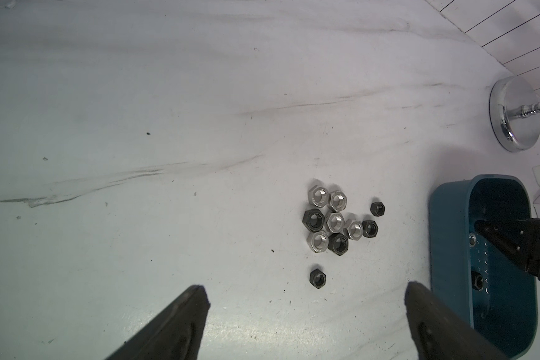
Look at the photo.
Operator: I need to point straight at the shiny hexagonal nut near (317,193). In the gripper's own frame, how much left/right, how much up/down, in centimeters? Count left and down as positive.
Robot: (-2.6, 5.5)
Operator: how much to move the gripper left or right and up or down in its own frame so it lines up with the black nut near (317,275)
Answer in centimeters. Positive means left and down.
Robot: (-2.5, 13.1)
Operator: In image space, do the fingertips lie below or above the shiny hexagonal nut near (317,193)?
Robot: below
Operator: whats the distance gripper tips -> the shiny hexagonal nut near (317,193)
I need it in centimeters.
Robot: 17.6
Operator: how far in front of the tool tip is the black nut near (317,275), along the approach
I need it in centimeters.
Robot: 11.2
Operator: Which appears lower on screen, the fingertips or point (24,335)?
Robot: point (24,335)
